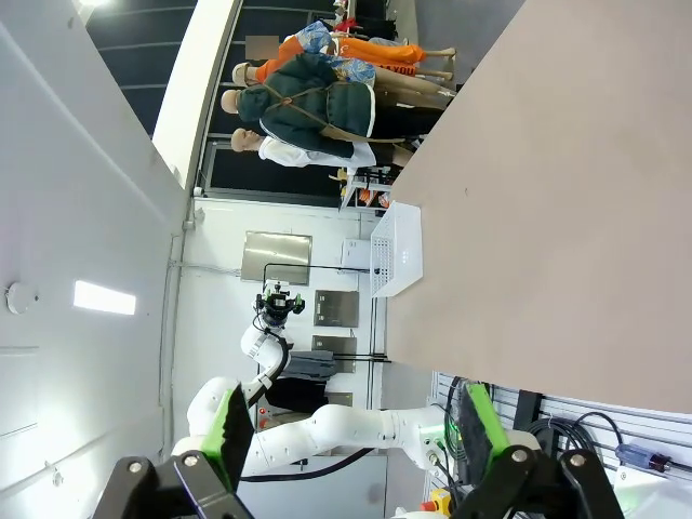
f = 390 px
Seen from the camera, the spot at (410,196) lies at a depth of 108.9 cm.
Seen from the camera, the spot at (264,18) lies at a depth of 453.2 cm.
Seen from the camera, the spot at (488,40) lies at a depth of 221.9 cm.
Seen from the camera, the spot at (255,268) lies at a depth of 413.5 cm.
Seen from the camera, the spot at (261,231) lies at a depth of 423.7 cm.
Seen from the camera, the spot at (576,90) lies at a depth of 39.7 cm.
